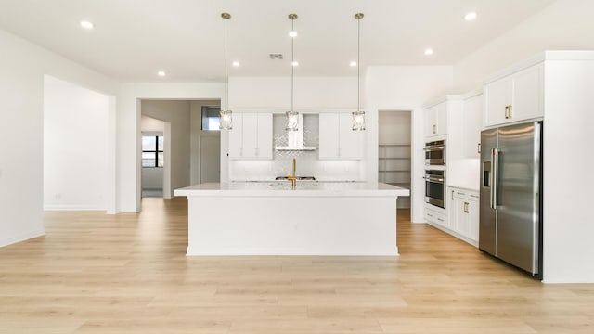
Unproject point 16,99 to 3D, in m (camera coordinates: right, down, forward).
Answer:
(-4.15, -1.00, 4.44)

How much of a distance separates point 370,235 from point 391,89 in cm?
326

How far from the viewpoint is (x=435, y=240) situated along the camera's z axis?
4520 millimetres

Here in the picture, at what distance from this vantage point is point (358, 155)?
621 centimetres

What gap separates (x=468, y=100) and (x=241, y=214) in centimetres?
385

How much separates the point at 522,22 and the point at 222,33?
13.3 ft

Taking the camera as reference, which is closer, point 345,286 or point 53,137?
point 345,286

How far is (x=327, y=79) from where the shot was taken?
650 centimetres

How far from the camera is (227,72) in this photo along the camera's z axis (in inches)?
244

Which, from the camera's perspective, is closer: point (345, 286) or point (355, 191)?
point (345, 286)

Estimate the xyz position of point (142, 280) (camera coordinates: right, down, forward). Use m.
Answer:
(-1.54, 1.13, 2.99)

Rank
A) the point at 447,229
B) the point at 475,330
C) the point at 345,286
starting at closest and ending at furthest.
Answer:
1. the point at 475,330
2. the point at 345,286
3. the point at 447,229

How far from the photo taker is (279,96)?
6496 mm

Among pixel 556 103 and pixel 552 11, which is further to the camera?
pixel 552 11

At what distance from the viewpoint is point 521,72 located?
10.8ft

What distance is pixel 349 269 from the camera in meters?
3.30

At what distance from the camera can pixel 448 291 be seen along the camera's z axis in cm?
276

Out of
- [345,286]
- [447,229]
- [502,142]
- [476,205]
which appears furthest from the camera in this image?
[447,229]

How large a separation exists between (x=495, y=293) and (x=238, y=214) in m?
2.81

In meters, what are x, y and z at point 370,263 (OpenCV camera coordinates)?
(0.86, 1.12, 3.51)

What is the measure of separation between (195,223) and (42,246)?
2.34 meters

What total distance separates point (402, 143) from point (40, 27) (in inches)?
288

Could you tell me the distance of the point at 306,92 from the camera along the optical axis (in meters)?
6.50
